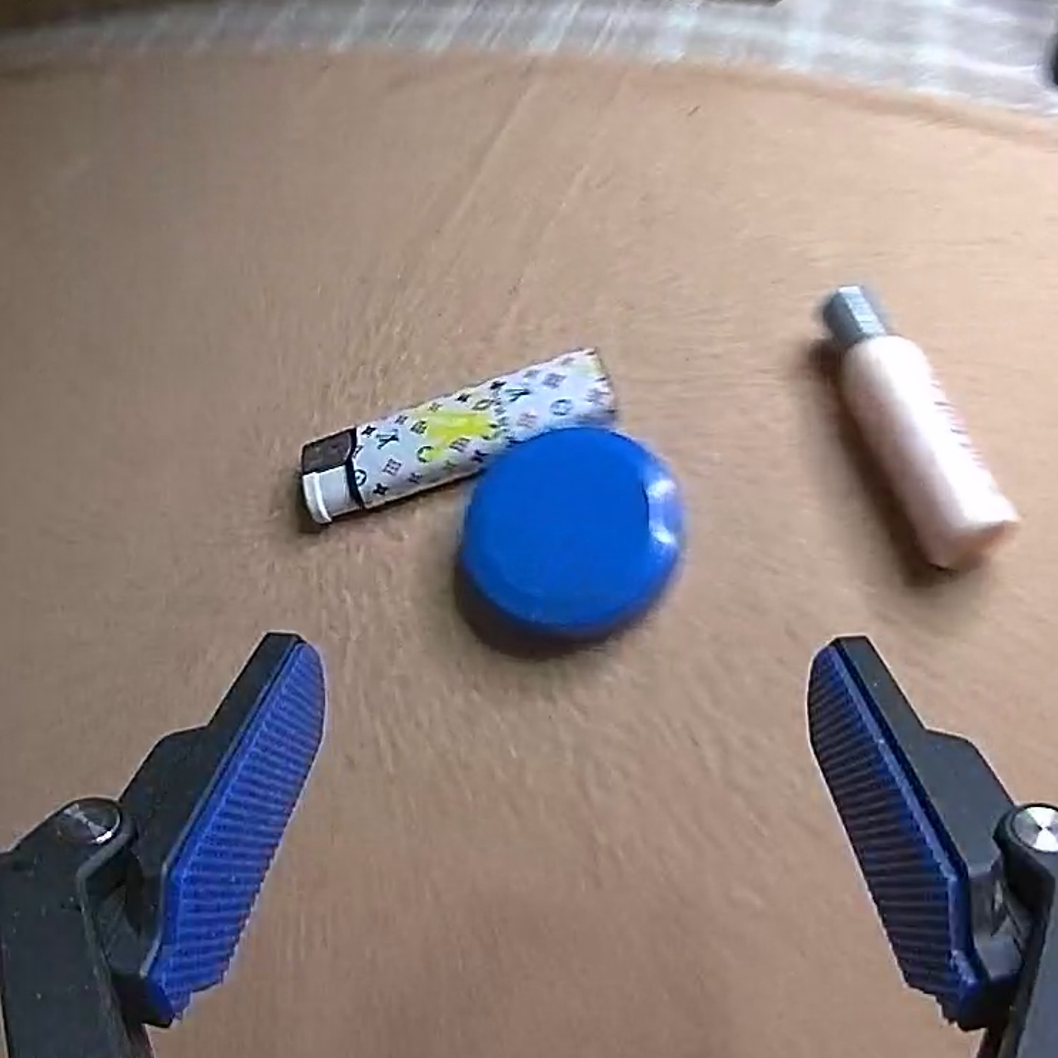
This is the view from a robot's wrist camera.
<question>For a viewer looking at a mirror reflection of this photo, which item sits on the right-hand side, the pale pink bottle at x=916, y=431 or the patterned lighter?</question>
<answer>the patterned lighter</answer>
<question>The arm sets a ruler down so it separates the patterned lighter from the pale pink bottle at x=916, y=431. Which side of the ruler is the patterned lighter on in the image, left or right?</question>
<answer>left</answer>
